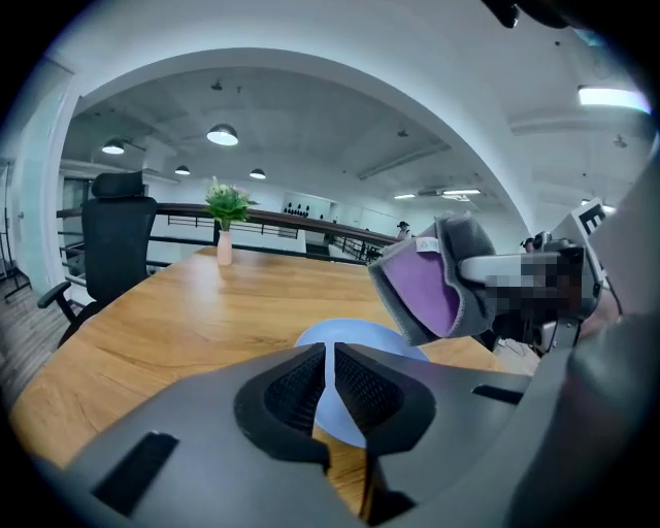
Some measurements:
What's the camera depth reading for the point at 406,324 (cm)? Roughly 14.4cm.
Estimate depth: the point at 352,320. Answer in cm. Depth: 33.0cm.
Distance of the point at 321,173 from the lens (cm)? 485.2cm.
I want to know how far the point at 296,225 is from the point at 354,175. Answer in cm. They're about 521.7cm apart.
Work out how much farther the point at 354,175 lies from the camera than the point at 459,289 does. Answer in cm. My estimate is 495.5cm.
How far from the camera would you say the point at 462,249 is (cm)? About 12.7cm.
